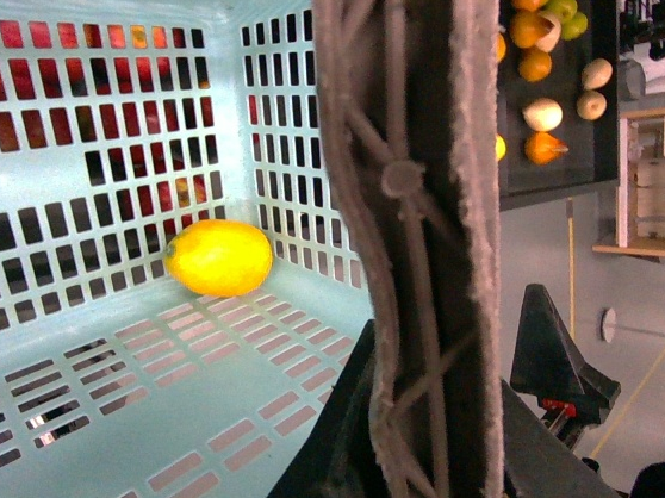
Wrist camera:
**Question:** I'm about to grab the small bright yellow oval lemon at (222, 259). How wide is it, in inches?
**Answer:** 2.1

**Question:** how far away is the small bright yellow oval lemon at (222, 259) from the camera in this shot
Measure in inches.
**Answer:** 12.9

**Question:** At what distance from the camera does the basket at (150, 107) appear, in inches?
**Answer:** 12.5

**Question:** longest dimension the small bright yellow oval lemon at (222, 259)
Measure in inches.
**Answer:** 2.9

